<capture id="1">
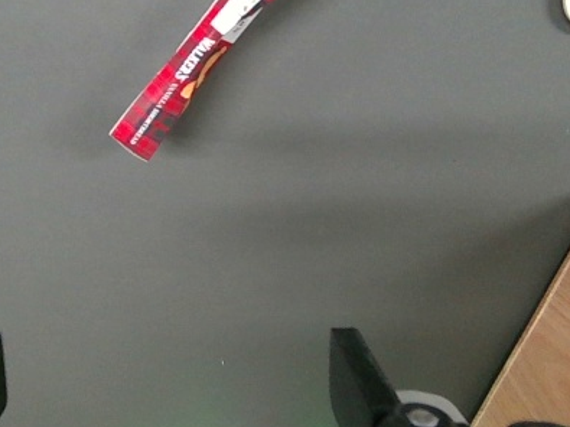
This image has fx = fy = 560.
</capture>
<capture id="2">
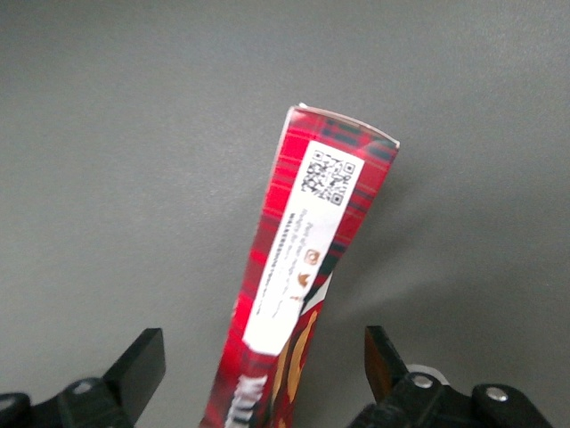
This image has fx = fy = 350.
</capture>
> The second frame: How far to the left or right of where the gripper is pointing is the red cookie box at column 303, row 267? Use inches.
0.7 inches right
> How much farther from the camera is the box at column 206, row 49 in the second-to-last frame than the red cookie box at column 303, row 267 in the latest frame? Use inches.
13.3 inches
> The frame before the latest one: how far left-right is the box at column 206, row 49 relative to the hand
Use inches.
0.6 inches right
